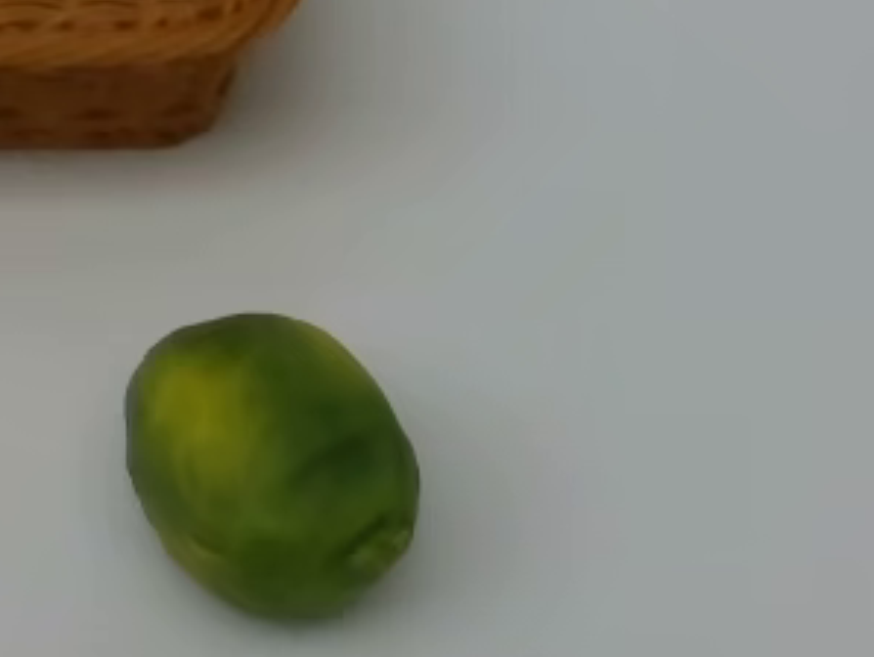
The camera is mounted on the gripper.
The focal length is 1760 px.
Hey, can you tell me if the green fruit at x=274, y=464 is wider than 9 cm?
No
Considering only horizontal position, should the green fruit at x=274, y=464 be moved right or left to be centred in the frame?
Right
